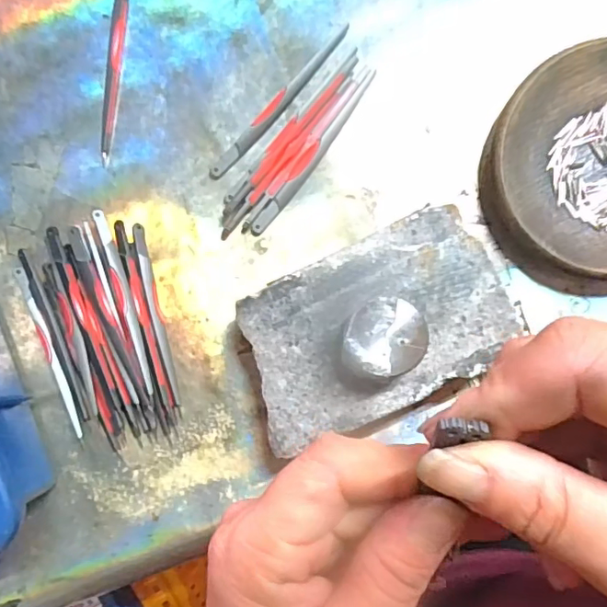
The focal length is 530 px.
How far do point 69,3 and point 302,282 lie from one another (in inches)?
8.45

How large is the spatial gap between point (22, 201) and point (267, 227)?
0.142 meters

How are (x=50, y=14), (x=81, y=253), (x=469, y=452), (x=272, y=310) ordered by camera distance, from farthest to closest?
1. (x=50, y=14)
2. (x=81, y=253)
3. (x=272, y=310)
4. (x=469, y=452)

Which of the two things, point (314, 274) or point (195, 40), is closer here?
point (314, 274)

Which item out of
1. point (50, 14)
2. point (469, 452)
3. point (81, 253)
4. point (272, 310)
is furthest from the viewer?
point (50, 14)

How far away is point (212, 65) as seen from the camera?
0.997 feet

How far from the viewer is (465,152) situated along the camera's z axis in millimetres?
294

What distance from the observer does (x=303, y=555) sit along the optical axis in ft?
0.473

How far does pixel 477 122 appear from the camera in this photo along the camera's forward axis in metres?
0.294

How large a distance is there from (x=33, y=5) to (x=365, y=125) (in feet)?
0.662

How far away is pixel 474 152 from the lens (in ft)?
0.965

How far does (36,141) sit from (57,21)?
6.7cm

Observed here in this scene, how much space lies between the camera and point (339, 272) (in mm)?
252

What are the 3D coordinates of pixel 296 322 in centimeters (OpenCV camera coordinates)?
(-0.4, 1.0, 25.1)

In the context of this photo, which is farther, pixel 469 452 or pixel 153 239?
pixel 153 239

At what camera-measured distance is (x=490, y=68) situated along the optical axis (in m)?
0.295

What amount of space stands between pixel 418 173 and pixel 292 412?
5.68 inches

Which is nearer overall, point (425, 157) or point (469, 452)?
point (469, 452)

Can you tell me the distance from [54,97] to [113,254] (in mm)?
102

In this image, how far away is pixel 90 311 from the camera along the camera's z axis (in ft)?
0.920

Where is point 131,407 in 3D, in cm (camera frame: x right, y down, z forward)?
(-9.5, 5.8, 28.0)

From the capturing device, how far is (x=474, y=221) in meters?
0.287

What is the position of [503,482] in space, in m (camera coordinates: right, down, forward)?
(0.047, 0.042, 0.124)
